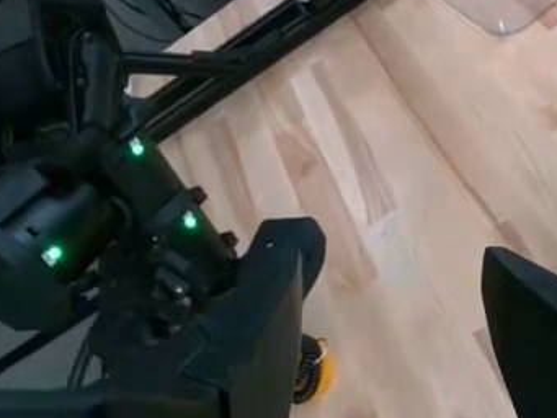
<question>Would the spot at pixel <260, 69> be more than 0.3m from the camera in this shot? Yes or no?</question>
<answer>Yes.</answer>
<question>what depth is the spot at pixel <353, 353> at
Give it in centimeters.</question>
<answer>Approximately 41cm.</answer>
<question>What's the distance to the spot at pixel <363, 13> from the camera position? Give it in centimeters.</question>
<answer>I'd estimate 61cm.</answer>
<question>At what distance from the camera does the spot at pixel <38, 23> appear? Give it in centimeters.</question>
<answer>Somewhere near 29cm.</answer>
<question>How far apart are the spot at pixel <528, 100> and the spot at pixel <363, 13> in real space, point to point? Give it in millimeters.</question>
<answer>Best guess: 250mm.</answer>
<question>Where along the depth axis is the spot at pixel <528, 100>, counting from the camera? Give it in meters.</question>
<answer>Roughly 0.43m from the viewpoint.</answer>
